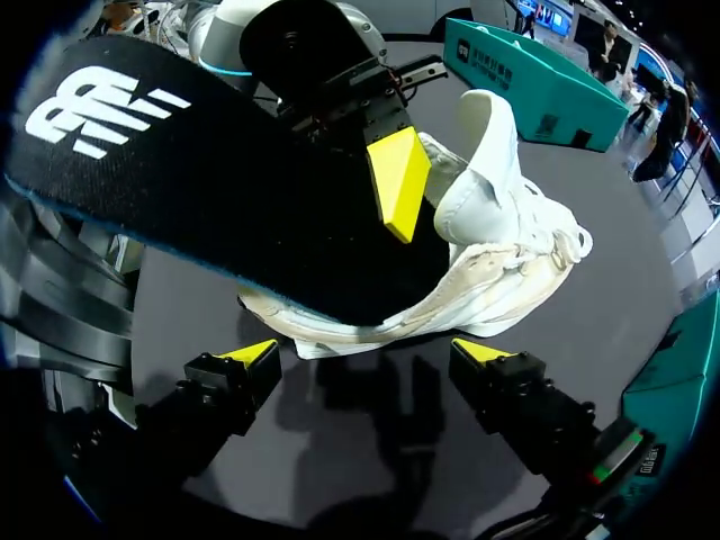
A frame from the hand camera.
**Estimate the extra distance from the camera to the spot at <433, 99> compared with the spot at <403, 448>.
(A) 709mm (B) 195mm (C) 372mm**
B

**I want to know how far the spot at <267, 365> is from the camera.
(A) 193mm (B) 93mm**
B

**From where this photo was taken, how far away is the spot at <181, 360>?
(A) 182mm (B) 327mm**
A

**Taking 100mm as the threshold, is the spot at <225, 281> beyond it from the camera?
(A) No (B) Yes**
B

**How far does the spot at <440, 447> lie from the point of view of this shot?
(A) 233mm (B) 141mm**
B

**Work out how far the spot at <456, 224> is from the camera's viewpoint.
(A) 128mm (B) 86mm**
B

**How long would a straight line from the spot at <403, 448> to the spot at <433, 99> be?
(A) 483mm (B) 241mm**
A

